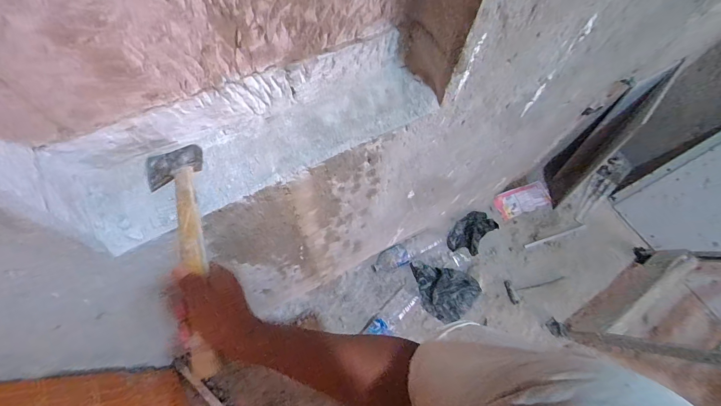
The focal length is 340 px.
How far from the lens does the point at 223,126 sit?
509 millimetres

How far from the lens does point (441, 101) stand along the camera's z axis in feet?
1.842

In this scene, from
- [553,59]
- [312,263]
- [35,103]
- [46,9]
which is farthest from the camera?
[312,263]

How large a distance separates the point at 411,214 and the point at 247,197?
2.145 feet

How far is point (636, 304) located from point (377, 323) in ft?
3.150

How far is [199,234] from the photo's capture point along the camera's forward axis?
1.454ft

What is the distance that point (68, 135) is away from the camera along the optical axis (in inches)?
16.09

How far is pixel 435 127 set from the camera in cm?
63.1

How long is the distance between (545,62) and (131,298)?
0.846 m

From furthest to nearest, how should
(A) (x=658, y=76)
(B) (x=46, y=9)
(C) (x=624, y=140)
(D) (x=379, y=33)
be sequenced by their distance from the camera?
1. (C) (x=624, y=140)
2. (A) (x=658, y=76)
3. (D) (x=379, y=33)
4. (B) (x=46, y=9)

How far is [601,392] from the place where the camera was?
0.621 feet

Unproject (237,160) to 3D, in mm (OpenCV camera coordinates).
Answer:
(-185, -63, 511)

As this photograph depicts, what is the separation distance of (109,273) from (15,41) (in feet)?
1.013

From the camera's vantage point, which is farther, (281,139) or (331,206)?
(331,206)

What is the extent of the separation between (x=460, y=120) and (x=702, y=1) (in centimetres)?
70.0

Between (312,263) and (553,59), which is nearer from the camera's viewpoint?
(553,59)

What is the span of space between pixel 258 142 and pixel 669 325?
63.39 inches

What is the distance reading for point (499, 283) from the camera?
1380mm

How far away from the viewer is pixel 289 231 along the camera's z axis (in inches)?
27.78

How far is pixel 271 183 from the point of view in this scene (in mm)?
510

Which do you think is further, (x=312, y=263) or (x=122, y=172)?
(x=312, y=263)

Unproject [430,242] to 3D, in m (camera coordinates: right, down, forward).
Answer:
(0.290, 0.164, 1.412)

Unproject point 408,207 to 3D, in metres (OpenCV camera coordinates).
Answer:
(0.138, 0.012, 0.985)
